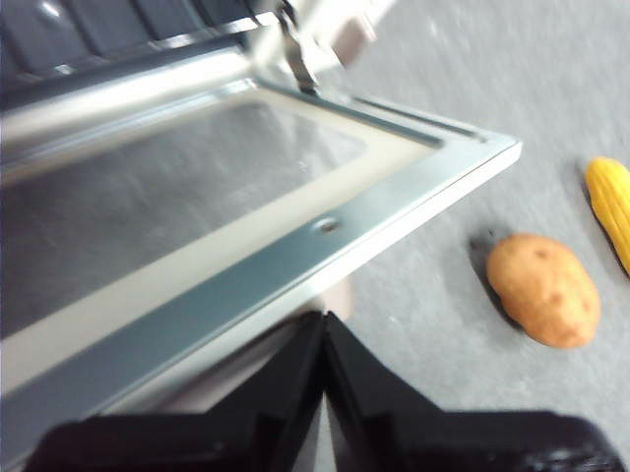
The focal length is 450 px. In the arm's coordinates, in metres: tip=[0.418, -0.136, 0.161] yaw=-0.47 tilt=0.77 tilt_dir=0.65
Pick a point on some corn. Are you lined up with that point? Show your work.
Corn: pixel (606, 176)
Spot straight below the gripper: (222, 364)
Gap right in the picture: about 0.344 m
Gap up in the picture: about 0.173 m
Picture right, in the arm's axes = (cos(yaw), sin(yaw)) = (cos(-0.47), sin(-0.47)) = (0.892, -0.453)
Picture up, in the arm's axes = (-sin(yaw), cos(yaw)) = (0.453, 0.892)
Move = gap right * picture right + gap up * picture up = 0.344 * (0.892, -0.453) + 0.173 * (0.453, 0.892) = (0.385, -0.002) m
New position = tip + move = (0.418, -0.136) + (0.385, -0.002) = (0.803, -0.138) m
Length of the move = sqrt(0.385^2 + (-0.002)^2) = 0.385 m
Lined up (within 0.02 m)? 0.385 >= 0.02, so no
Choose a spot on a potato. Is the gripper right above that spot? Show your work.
Potato: pixel (543, 285)
Spot straight below the gripper: (222, 364)
Gap right in the picture: about 0.213 m
Gap up in the picture: about 0.055 m
Picture right, in the arm's axes = (cos(yaw), sin(yaw)) = (cos(-0.47), sin(-0.47)) = (0.892, -0.453)
Picture up, in the arm's axes = (-sin(yaw), cos(yaw)) = (0.453, 0.892)
Move = gap right * picture right + gap up * picture up = 0.213 * (0.892, -0.453) + 0.055 * (0.453, 0.892) = (0.215, -0.047) m
New position = tip + move = (0.418, -0.136) + (0.215, -0.047) = (0.633, -0.183) m
Length of the move = sqrt(0.215^2 + (-0.047)^2) = 0.220 m
Lined up (within 0.02 m)? 0.220 >= 0.02, so no
